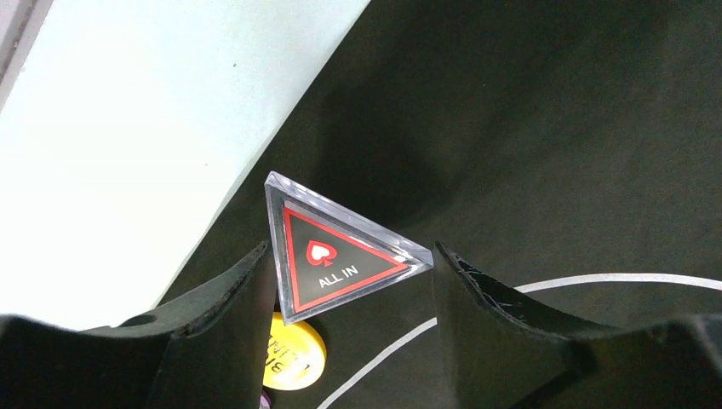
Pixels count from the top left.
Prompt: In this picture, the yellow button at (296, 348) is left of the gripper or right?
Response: I'd say left.

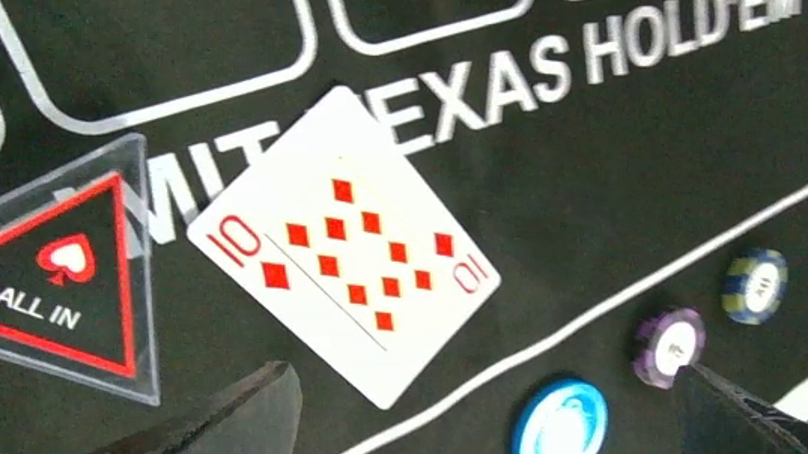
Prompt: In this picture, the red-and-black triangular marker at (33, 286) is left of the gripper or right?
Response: I'd say left.

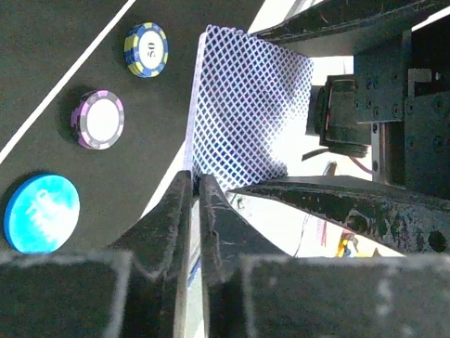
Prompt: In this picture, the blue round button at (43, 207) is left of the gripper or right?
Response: I'd say left.

